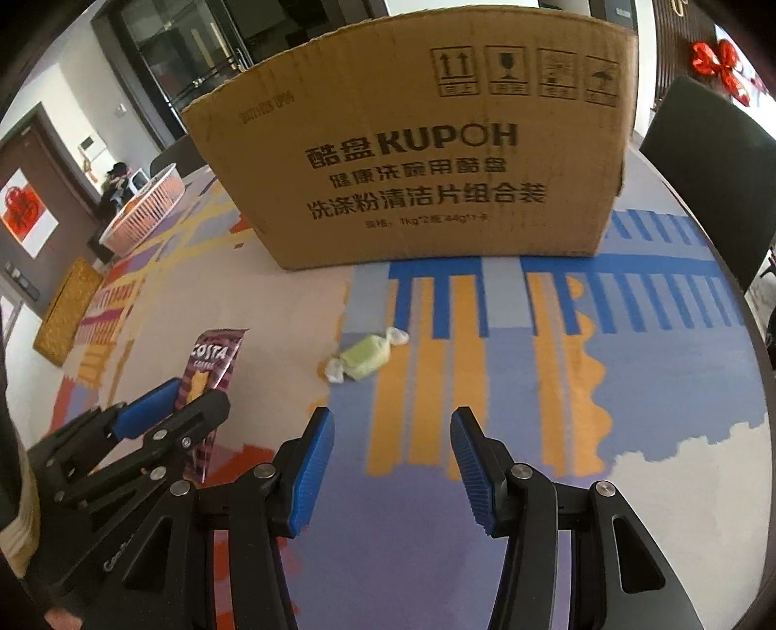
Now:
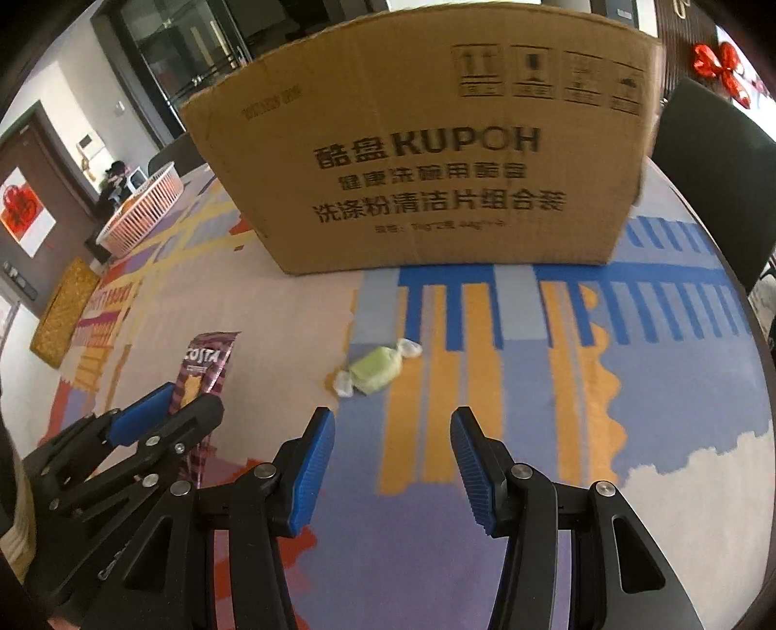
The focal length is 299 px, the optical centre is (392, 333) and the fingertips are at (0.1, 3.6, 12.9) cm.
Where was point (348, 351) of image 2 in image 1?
[340, 340]
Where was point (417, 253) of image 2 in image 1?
[406, 247]
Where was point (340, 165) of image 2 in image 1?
[330, 165]
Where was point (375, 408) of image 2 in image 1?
[364, 394]
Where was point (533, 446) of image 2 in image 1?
[518, 432]
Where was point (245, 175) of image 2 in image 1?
[243, 176]
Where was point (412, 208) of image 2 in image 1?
[399, 203]
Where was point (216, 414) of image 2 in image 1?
[223, 409]
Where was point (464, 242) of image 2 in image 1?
[451, 235]
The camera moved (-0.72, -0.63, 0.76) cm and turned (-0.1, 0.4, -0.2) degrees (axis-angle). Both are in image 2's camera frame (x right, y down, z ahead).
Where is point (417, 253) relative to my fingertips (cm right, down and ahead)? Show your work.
Same point in image 1: (406, 247)
Lens distortion: small
Corrected for the turn = (406, 247) rotated by (0.1, -0.4, 0.2) degrees = (404, 247)
Disparity in x = 404 − 417 = -13 px
Pixels from centre = 404 − 392 = 12 px
Depth = (focal length × move right − pixels from centre × move ahead) / disparity = (299 × (-0.72) − 12 × 0.76) / (-13) = (-215.28 − 9.12) / (-13) = -224.4 / (-13) = 17.3 cm
Right of the camera ≈ 1.5 cm
Down from the camera ≈ -4.8 cm
Offset = (right, down, depth) − fingertips = (1.5, -4.8, 17.3) − (0.1, 3.6, 12.9) = (1.4, -8.4, 4.4) cm
Would the fingertips close on that exact spot? no
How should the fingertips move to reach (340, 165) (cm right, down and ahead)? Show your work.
Same point in image 1: (330, 165)
Lens distortion: too large to triangulate
Estimated depth ≈ 12.7 cm
Right of the camera ≈ -2.5 cm
Down from the camera ≈ -8.1 cm
Offset = (right, down, depth) − fingertips = (-2.5, -8.1, 12.7) − (0.1, 3.6, 12.9) = (-2.6, -11.7, -0.2) cm
Would the fingertips close on that exact spot? no
